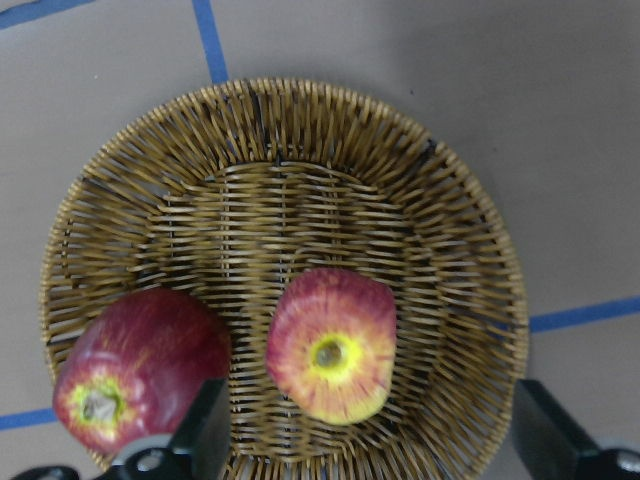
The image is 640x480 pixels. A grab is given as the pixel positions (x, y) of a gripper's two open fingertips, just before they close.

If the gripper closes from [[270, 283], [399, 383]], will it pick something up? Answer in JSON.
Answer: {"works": true}

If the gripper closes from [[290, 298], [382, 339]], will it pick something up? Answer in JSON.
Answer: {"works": false, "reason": "too_narrow"}

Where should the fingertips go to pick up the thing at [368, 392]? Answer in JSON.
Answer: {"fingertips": [[252, 319], [413, 345]]}

